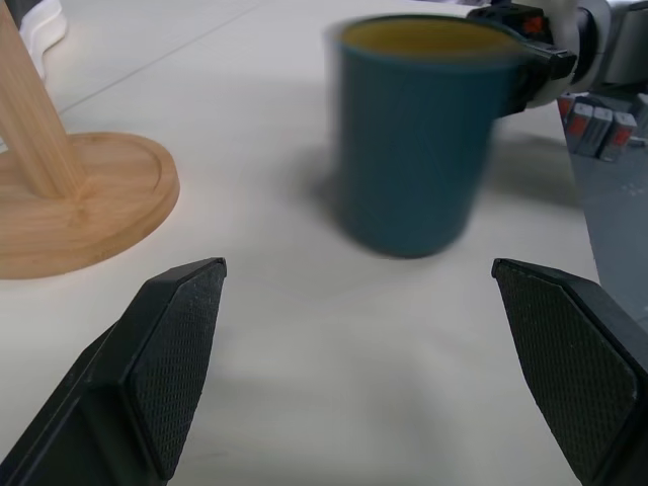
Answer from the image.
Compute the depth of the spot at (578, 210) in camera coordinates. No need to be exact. Roughly 24 centimeters from the viewpoint.
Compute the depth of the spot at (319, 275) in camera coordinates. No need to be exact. Roughly 19 centimeters from the viewpoint.
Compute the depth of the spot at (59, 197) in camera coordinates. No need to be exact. Roughly 22 centimeters from the viewpoint.
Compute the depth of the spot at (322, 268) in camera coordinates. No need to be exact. Roughly 20 centimeters from the viewpoint.
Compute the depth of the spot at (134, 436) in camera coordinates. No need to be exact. Roughly 6 centimeters from the viewpoint.
